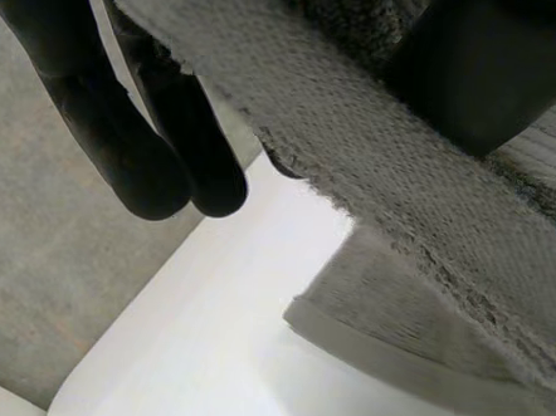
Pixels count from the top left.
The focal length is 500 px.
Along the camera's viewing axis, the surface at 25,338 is 23 inches out.
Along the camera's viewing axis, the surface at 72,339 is 24 inches out.
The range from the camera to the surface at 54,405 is 23 inches.
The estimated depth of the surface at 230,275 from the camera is 18 inches.
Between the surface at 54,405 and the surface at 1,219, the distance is 9 inches.
